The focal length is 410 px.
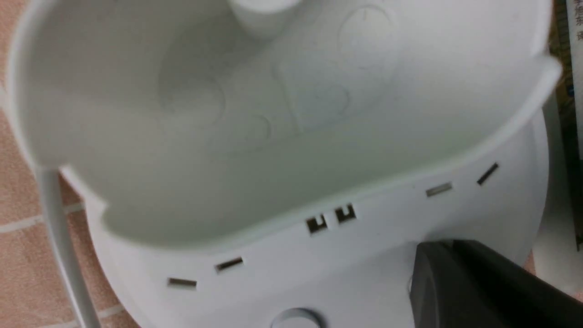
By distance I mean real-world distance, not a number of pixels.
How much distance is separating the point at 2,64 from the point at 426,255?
0.439 ft

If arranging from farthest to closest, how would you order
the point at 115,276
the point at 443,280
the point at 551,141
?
the point at 551,141 > the point at 115,276 > the point at 443,280

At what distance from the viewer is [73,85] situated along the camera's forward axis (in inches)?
2.27

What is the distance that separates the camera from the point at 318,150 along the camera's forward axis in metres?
0.102

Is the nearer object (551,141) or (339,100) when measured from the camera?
(339,100)

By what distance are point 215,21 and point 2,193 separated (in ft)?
0.303

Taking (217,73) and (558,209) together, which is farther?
(558,209)

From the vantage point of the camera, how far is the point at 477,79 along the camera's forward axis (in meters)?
0.066

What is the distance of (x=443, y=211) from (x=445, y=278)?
27 mm

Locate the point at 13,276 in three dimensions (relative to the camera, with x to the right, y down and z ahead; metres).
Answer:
(-0.095, 0.037, 0.140)

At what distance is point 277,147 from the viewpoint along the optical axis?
0.107 metres

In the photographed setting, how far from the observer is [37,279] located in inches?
5.54

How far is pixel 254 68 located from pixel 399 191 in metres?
0.052

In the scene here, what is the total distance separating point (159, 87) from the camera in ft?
0.327

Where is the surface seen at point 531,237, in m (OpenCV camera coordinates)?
(0.073, 0.021, 0.126)

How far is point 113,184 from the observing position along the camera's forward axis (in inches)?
2.41

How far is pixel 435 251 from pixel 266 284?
47mm

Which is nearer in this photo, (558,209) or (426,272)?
(426,272)

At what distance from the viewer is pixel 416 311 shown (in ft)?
0.374

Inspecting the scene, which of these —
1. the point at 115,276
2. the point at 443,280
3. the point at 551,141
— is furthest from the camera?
the point at 551,141

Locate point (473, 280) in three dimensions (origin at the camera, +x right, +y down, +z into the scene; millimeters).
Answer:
(42, 26, 96)

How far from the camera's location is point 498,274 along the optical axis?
9.7cm

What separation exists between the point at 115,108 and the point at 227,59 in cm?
4.0
